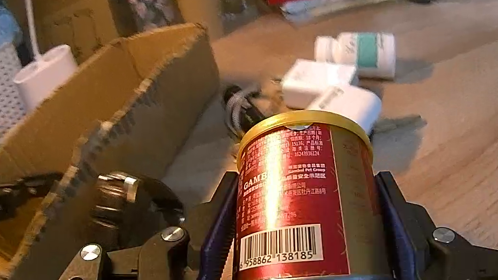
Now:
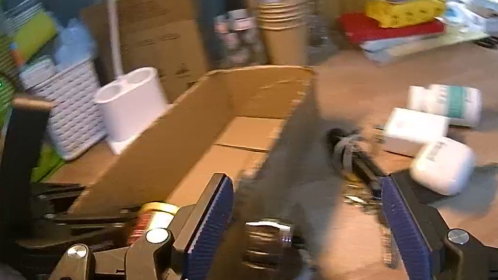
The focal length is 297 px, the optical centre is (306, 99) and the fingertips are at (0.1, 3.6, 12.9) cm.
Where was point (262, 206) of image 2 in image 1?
[129, 164]
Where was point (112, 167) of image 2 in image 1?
[11, 138]
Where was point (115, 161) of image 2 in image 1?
[16, 133]
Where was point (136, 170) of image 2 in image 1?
[35, 140]
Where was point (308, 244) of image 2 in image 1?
[186, 208]
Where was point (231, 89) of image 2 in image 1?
[133, 56]
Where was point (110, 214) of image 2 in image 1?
[5, 183]
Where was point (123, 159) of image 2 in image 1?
[22, 130]
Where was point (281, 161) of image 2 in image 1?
[156, 118]
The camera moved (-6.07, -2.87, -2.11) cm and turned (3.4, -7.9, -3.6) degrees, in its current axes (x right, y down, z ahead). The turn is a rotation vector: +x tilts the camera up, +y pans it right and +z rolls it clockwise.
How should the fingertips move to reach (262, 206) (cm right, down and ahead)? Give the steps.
In image 1: (129, 164)
Lens distortion: too large to triangulate
Depth ~ 19.3 cm
Right of the camera ~ -3.0 cm
Down from the camera ~ 7.4 cm
From the fingertips = (right, down, depth) - fingertips = (-3.0, 7.4, 19.3) - (0.1, 3.6, 12.9) = (-3.1, 3.8, 6.4) cm
If I closed now, would that point be between the fingertips? no
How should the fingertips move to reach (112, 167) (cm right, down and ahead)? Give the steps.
In image 1: (11, 138)
Lens distortion: too large to triangulate
Depth ~ 20.0 cm
Right of the camera ~ -15.9 cm
Down from the camera ~ 5.6 cm
From the fingertips = (right, down, depth) - fingertips = (-15.9, 5.6, 20.0) - (0.1, 3.6, 12.9) = (-16.0, 2.0, 7.1) cm
If I closed now, would that point be between the fingertips? no
